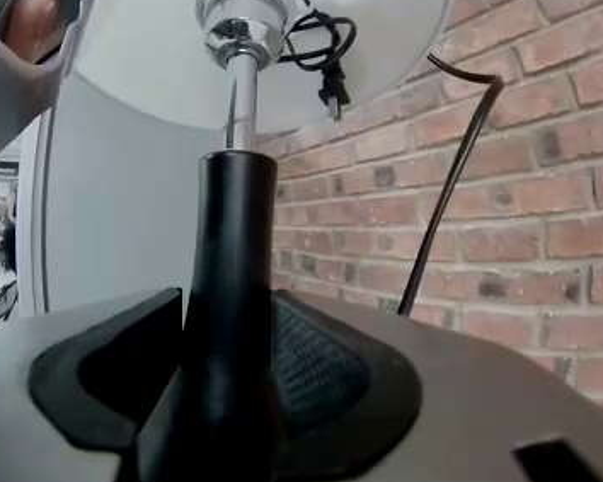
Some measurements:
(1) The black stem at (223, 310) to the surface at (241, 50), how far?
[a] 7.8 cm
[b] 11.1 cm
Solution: [b] 11.1 cm
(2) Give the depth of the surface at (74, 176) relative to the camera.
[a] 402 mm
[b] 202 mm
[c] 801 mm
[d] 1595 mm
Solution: [a] 402 mm
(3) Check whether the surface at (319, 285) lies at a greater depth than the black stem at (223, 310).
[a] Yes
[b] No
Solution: [a] Yes
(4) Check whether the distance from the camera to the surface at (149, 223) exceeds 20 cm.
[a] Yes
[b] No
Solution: [a] Yes
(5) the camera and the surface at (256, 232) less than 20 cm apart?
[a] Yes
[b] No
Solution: [a] Yes
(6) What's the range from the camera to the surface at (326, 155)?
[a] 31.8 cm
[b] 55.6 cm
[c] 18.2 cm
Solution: [b] 55.6 cm
